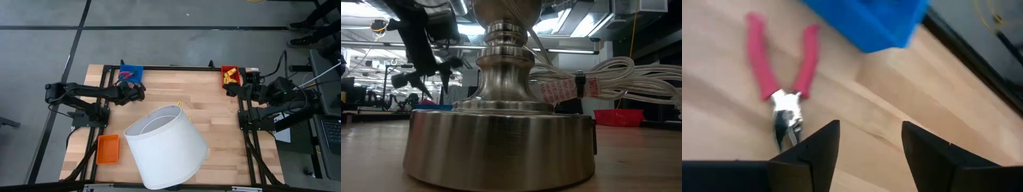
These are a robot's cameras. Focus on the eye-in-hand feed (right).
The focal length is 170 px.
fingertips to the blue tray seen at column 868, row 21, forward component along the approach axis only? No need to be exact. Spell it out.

eight centimetres

